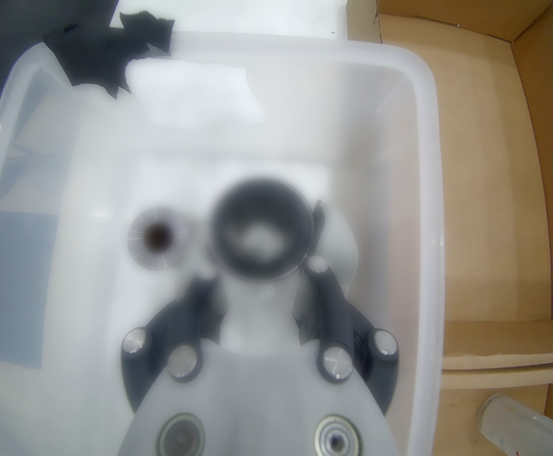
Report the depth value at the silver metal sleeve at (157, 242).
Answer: The depth is 124 mm.
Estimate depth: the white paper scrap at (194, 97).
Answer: Roughly 117 mm from the viewpoint.
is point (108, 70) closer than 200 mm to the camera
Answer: yes
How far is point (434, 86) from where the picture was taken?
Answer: 82 mm, roughly.
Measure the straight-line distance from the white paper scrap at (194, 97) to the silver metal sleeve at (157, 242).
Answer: That's roughly 88 mm.
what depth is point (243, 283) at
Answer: Looks like 167 mm.
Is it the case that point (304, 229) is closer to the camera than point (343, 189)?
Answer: yes
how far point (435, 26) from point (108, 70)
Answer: The distance is about 314 mm.
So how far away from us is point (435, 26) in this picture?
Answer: It's roughly 200 mm from the lens.
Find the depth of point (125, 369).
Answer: Its depth is about 61 mm.
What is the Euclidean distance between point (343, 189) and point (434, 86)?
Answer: Approximately 88 mm.
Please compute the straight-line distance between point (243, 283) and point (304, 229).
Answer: approx 87 mm
